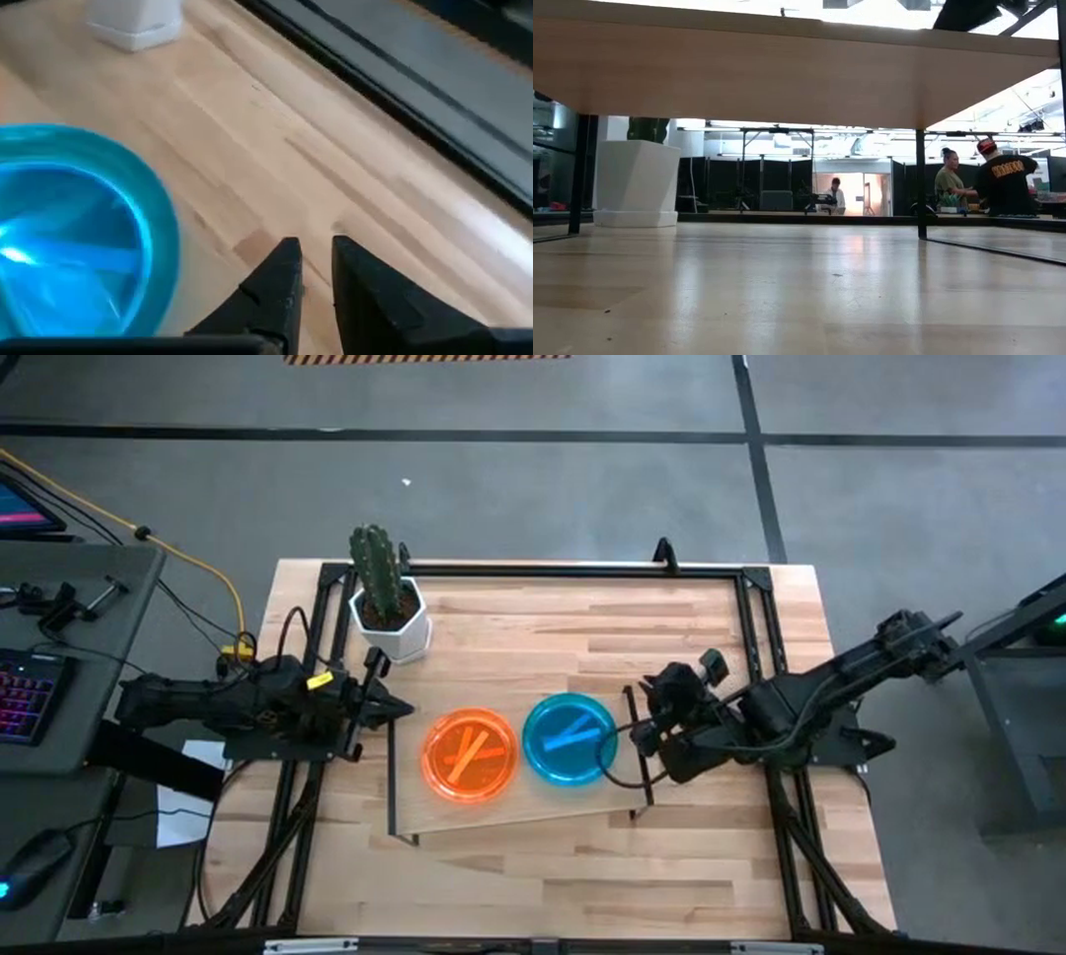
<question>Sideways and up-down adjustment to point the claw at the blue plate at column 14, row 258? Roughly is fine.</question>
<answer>Jog 137 mm left and 43 mm down.</answer>
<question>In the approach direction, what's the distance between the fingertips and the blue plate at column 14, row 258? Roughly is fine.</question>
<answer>68 mm forward.</answer>
